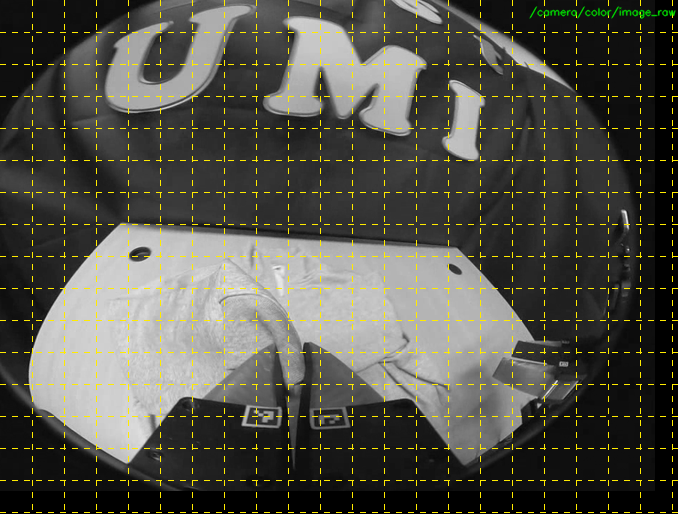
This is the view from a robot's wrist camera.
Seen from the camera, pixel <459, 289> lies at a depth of 50 cm.
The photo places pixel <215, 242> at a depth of 44 cm.
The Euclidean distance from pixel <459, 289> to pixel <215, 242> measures 59 cm.
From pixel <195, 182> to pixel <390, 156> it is 39 cm.
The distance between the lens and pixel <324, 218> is 48 cm.
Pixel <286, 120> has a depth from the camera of 34 cm.
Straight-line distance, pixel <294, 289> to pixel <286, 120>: 33 cm.
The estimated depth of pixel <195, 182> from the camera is 38 cm.
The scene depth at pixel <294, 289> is 36 cm.
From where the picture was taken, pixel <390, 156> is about 40 cm away.
